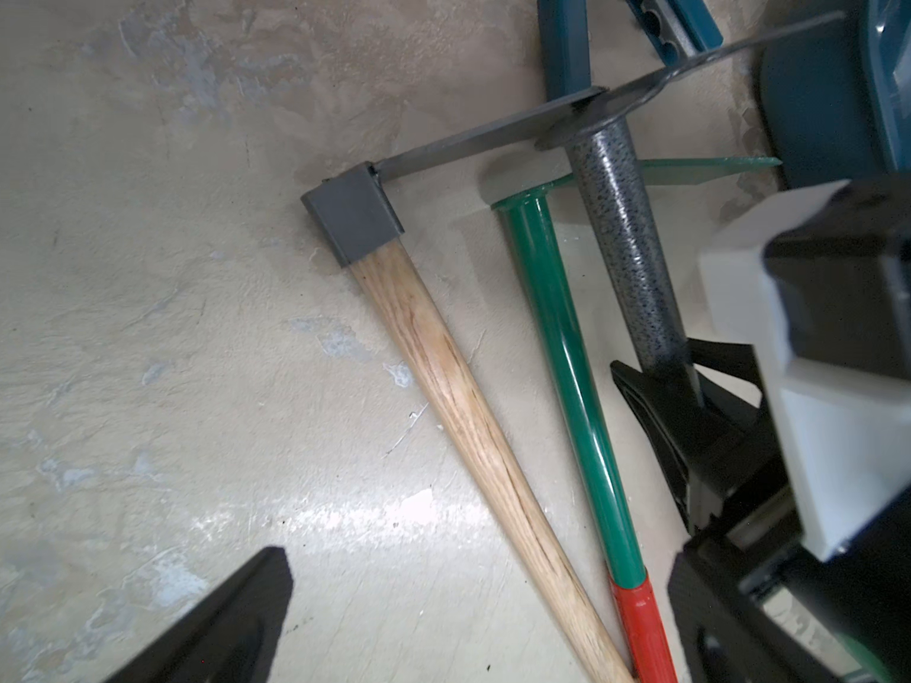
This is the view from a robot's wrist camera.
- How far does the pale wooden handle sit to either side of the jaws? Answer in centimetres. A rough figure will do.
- left by 4 cm
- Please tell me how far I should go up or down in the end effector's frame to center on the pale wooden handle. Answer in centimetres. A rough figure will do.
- up by 4 cm
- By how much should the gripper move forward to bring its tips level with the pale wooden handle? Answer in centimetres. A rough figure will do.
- 10 cm
